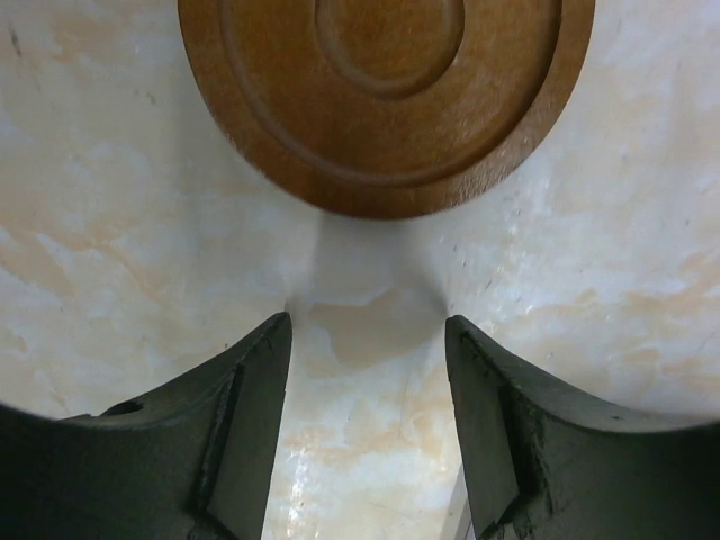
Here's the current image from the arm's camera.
**Give the distance from the end effector fingertips to the wooden coaster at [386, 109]. In m, please.**
0.070

